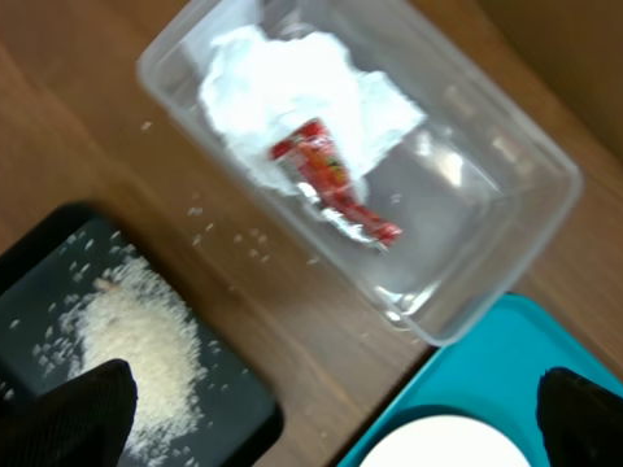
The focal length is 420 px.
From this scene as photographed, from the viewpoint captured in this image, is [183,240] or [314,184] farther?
[183,240]

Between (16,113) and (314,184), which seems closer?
(314,184)

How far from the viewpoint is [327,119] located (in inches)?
15.46

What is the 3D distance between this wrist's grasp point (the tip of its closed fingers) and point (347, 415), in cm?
33.8

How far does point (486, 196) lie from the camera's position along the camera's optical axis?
419 mm

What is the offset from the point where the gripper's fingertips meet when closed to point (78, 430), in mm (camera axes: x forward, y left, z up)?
(-17, 47, -1)

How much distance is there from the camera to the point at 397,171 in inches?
16.39

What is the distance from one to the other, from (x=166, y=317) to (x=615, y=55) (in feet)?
1.555

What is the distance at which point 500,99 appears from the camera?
324 mm

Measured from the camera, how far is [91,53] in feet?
1.374

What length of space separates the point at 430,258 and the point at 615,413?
354 millimetres

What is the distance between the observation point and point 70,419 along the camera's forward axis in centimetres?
7.5

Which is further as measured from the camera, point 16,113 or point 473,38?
point 473,38

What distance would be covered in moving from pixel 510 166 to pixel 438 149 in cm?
7.3

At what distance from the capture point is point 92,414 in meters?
0.081

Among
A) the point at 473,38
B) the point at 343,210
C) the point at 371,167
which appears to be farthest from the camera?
the point at 473,38

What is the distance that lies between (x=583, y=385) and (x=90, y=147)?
43.8cm

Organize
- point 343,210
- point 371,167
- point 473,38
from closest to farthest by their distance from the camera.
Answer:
point 343,210 → point 371,167 → point 473,38

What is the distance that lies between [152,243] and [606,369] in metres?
0.474

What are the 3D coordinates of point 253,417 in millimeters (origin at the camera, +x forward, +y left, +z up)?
(395, 53, -171)

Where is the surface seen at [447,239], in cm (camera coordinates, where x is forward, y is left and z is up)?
(41.6, -13.7, -0.6)

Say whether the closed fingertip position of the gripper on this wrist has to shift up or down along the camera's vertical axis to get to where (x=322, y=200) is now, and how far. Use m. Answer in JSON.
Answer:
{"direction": "up", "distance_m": 0.063}

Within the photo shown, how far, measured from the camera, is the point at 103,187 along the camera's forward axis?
0.408 metres

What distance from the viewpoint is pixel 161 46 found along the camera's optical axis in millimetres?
316

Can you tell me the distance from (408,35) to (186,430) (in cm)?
39.9

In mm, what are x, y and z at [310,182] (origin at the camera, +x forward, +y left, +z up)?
(376, 0, 45)

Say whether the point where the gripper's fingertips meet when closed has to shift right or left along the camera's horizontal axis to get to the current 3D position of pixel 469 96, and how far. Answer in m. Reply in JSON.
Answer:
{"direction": "right", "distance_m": 0.128}
